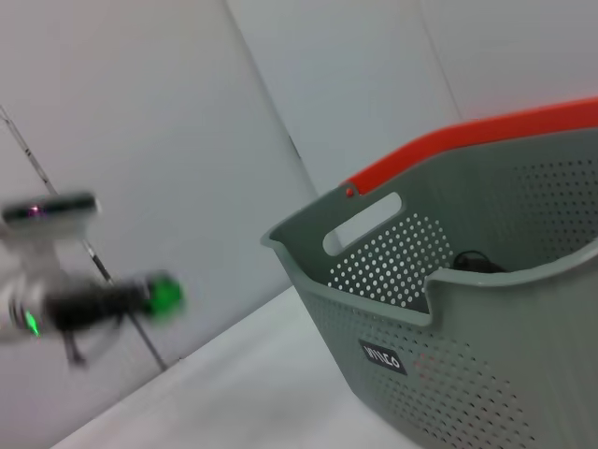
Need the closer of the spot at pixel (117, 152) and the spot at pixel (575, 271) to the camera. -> Should be the spot at pixel (575, 271).
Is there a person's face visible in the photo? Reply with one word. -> No
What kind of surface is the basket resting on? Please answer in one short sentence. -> It is resting on a plain white surface.
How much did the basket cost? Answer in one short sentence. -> I can't tell the basket's price from the photo.
